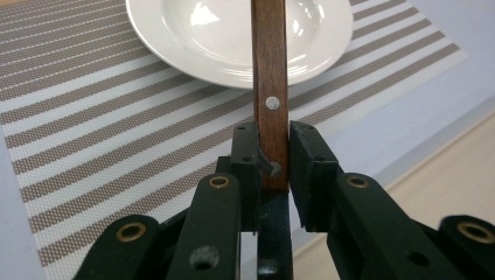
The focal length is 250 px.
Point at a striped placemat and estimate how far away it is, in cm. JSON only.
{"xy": [117, 125], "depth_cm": 20.4}
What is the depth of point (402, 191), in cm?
20.8
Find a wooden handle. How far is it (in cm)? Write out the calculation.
Pixel: (270, 69)
Endpoints: (255, 96), (286, 95)
Apparent span = √((286 − 255)² + (96 − 95)²) = 31 px
Physical span ≈ 1.3 cm
Depth = focal length × physical span / apparent span = 250 × 1.3 / 31 = 10.5 cm
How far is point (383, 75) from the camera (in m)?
0.268
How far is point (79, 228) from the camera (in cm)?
17.0
